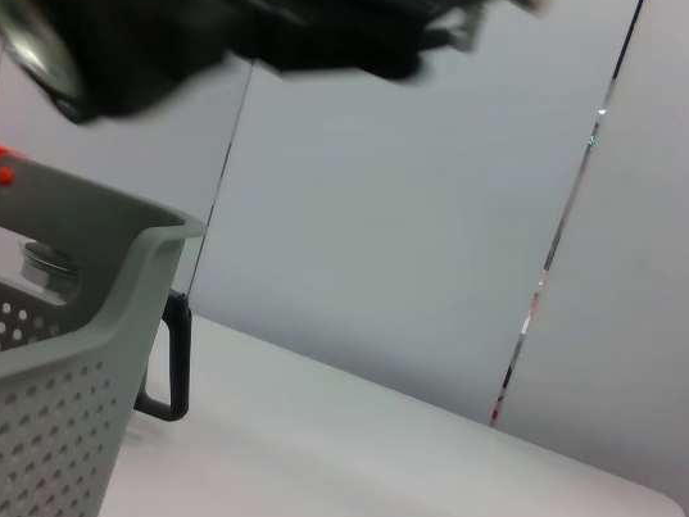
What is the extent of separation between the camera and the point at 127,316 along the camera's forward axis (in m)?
0.278

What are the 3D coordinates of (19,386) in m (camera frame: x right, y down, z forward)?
(-0.100, 0.039, 0.239)

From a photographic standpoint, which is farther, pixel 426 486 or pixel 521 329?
pixel 521 329

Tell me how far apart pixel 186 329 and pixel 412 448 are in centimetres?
26.7

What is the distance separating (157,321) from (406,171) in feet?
1.966

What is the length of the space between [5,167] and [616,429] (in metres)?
0.719

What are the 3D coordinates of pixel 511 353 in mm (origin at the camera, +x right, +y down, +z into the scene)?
(189, 108, 897)

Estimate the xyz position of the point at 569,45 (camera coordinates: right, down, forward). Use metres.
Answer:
(0.241, -0.229, 0.855)

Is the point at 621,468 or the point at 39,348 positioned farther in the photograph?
the point at 621,468

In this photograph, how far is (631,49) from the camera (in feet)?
2.782

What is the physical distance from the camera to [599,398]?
882 millimetres

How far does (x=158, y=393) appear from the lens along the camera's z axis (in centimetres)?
64.1

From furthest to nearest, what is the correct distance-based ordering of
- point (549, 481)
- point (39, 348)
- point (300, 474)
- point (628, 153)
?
point (628, 153), point (549, 481), point (300, 474), point (39, 348)

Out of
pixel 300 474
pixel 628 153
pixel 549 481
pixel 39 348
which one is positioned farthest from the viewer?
pixel 628 153

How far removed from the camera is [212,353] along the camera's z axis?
0.808 meters

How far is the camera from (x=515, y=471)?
0.744 meters

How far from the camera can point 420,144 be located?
890 millimetres

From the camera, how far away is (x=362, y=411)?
0.775 meters

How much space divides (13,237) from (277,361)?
0.335 m

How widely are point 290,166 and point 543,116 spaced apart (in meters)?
0.289

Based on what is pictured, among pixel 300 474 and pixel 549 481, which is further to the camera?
pixel 549 481

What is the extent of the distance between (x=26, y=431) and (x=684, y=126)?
774 mm

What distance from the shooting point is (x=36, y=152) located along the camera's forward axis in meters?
0.607
